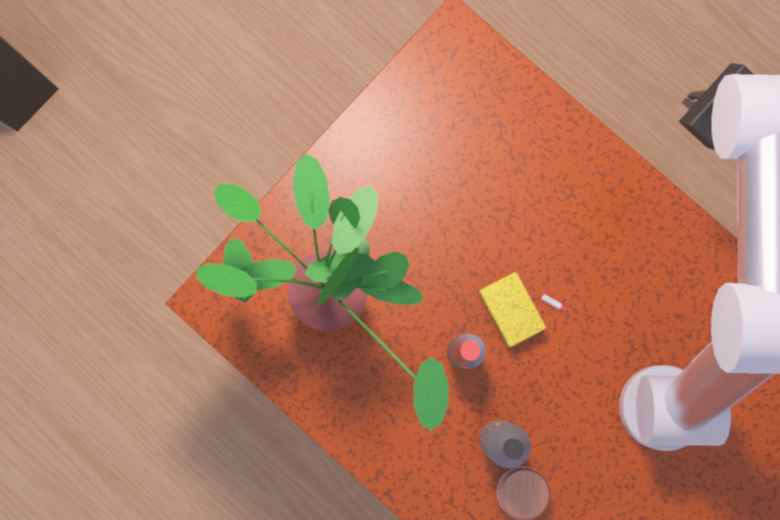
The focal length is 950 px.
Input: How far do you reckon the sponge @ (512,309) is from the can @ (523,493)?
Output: 1.0 ft
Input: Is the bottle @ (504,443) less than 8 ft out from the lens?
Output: yes
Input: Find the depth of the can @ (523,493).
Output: 5.1 ft
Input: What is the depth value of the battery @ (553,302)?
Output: 5.3 ft
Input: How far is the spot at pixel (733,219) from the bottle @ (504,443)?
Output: 3.7 ft
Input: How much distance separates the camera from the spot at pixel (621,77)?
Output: 7.5 ft
